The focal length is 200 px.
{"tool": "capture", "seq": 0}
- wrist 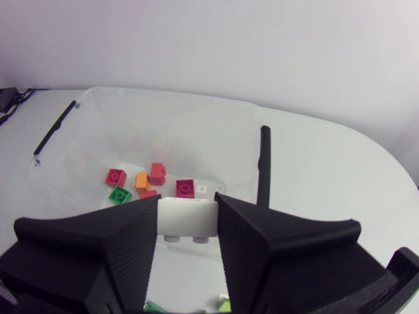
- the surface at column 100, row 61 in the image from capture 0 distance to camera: 18.3 inches.
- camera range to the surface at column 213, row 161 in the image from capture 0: 13.2 inches.
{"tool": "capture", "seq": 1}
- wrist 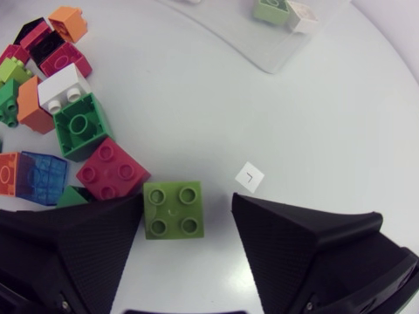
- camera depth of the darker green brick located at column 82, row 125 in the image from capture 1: 4.2 inches.
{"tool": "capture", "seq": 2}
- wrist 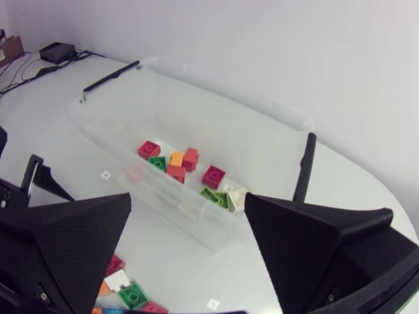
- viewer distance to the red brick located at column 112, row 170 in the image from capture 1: 3.9 inches.
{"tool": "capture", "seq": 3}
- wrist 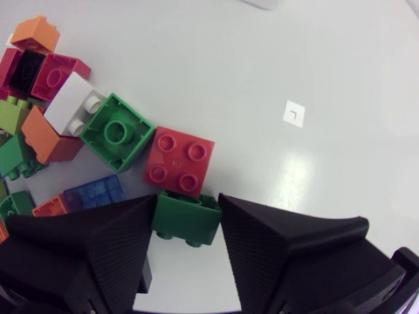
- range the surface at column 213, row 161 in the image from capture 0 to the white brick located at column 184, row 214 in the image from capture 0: 9.7 inches.
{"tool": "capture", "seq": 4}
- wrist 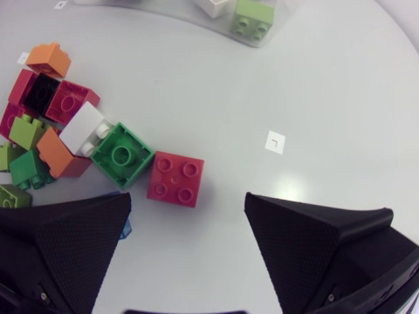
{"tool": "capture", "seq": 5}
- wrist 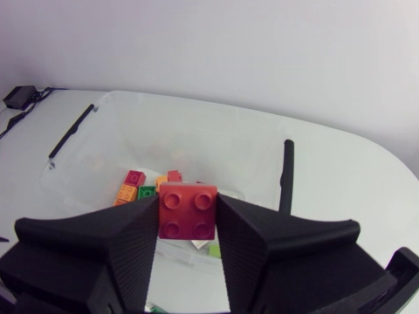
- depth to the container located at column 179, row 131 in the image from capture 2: 14.4 inches.
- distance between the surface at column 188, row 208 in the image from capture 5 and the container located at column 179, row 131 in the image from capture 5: 8.1 inches.
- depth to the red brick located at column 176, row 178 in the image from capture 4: 4.8 inches.
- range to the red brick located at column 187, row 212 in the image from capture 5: 3.9 inches.
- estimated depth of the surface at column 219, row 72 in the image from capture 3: 4.8 inches.
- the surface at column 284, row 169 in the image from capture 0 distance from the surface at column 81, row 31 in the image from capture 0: 24.8 inches.
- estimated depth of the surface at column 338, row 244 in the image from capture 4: 1.7 inches.
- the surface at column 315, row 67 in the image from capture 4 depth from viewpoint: 6.5 inches.
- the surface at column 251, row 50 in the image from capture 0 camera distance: 16.0 inches.
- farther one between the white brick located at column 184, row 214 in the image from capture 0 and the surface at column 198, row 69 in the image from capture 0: The surface at column 198, row 69 in the image from capture 0.
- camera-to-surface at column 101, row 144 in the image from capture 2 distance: 7.0 inches.
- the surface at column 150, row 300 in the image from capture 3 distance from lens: 4.8 inches.
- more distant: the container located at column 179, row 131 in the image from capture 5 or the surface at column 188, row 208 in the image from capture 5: The container located at column 179, row 131 in the image from capture 5.
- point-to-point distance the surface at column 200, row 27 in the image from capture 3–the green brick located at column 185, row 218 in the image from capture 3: 5.0 inches.
